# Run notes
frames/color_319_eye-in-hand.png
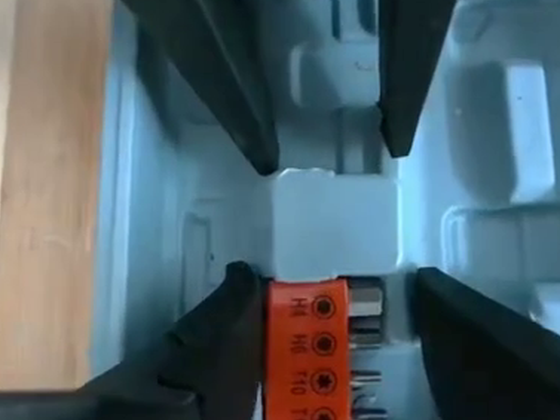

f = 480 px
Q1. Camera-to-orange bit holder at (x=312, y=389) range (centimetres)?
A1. about 9.1 centimetres

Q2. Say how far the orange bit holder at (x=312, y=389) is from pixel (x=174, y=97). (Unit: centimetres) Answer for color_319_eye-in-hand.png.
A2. about 6.8 centimetres

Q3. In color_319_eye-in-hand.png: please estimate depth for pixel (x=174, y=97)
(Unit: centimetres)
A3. about 10.7 centimetres

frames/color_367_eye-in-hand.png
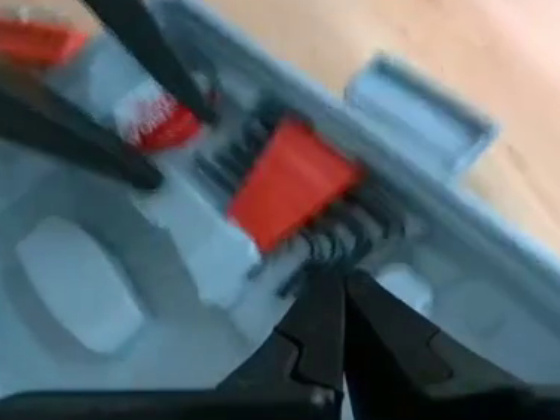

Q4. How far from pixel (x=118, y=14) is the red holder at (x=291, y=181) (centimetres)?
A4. about 6.3 centimetres

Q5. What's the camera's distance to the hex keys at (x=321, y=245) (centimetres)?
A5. about 13.8 centimetres

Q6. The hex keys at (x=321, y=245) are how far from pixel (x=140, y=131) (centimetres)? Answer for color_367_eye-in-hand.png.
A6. about 7.3 centimetres

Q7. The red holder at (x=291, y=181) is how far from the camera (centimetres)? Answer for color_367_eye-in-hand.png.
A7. about 14.0 centimetres

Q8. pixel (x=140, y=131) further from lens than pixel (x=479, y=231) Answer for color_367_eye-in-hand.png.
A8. yes

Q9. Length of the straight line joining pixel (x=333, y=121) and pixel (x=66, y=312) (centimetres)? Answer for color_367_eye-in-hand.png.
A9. about 10.1 centimetres

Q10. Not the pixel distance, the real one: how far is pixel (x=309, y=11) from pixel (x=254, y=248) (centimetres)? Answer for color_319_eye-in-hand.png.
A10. about 5.3 centimetres

